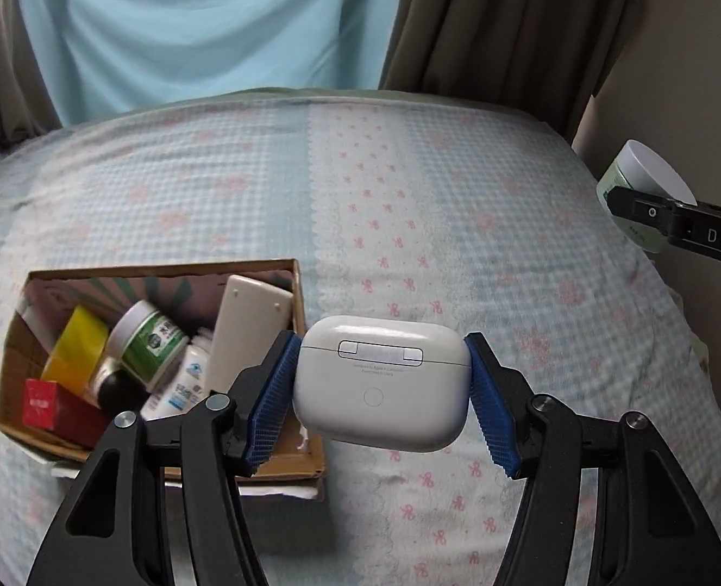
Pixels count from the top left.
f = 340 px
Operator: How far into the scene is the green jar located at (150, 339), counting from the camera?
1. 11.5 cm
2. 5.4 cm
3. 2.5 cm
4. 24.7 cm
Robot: 4. 24.7 cm
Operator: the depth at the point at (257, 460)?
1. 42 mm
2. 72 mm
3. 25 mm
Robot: 2. 72 mm
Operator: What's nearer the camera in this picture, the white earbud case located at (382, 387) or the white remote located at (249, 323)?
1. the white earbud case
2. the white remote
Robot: 1. the white earbud case
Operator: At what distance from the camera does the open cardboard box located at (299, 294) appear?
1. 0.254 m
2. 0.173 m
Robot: 1. 0.254 m
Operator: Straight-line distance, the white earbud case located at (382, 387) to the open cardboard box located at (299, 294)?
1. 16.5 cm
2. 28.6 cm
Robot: 1. 16.5 cm
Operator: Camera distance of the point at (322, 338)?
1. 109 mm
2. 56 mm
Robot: 1. 109 mm
